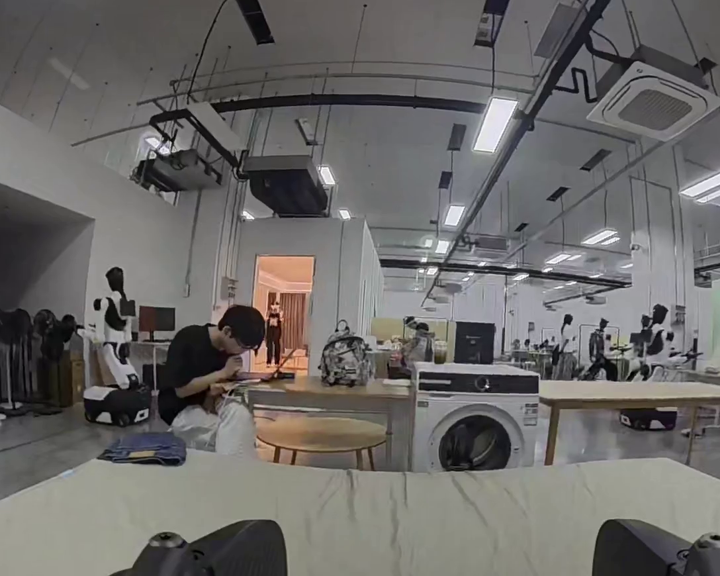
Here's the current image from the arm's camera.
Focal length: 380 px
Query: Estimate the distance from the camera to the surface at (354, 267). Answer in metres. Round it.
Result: Approx. 6.9 m
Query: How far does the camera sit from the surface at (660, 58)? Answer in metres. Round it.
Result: Approx. 2.2 m
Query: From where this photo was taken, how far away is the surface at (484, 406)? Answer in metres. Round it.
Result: Approx. 1.6 m
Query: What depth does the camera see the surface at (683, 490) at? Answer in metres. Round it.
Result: Approx. 0.7 m
